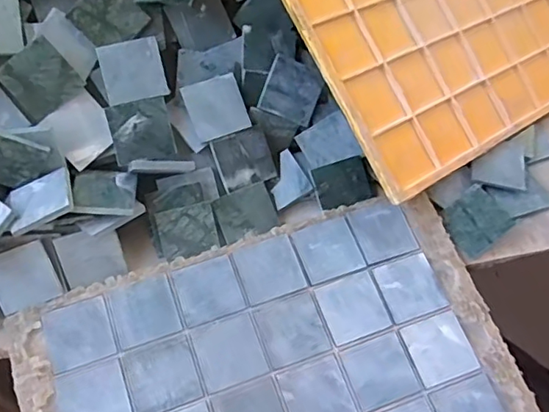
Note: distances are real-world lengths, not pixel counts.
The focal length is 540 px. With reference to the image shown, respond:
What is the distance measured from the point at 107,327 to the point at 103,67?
0.205 m

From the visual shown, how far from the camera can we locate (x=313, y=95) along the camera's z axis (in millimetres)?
471

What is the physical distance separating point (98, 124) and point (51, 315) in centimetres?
15.5

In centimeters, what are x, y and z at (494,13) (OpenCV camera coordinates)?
(20.9, -18.3, 52.0)

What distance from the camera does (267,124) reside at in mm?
474

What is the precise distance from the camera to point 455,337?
421mm

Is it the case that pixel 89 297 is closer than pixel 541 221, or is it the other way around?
pixel 89 297

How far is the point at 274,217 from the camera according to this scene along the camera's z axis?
462 mm

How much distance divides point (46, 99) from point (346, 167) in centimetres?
25.1

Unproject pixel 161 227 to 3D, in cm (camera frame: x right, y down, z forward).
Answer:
(-9.3, 1.8, 44.3)

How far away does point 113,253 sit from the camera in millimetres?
433

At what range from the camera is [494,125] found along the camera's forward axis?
0.490 m

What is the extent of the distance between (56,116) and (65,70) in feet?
0.121

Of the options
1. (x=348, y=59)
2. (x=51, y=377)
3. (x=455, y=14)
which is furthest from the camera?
(x=455, y=14)

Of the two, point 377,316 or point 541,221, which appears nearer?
point 377,316

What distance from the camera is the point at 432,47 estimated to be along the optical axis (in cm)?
47.6

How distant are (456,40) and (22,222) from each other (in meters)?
0.400

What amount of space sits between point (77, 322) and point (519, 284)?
0.819 metres

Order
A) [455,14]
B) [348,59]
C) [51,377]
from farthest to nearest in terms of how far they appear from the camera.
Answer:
[455,14]
[348,59]
[51,377]

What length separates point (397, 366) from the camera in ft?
1.348

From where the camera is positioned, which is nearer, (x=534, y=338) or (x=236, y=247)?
(x=236, y=247)

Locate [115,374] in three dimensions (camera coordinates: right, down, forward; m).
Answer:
(-0.119, 0.125, 0.398)

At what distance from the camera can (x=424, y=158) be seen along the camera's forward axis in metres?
0.451
